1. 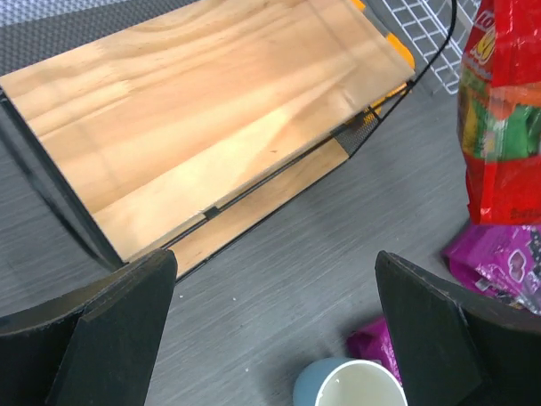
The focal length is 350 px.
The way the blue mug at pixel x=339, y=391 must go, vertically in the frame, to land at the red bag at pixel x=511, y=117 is up.
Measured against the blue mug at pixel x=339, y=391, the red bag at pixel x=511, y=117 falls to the right in the image.
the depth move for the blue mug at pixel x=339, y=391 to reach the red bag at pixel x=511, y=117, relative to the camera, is closer
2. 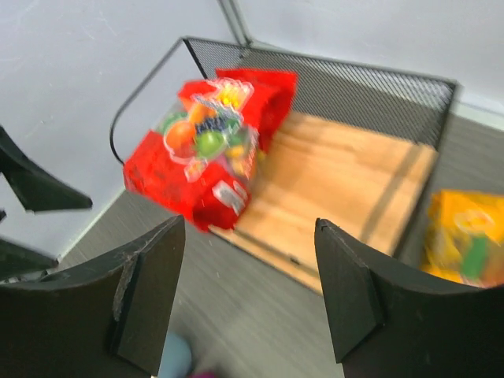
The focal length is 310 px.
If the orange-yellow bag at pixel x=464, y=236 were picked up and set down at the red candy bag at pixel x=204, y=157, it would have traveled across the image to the left.
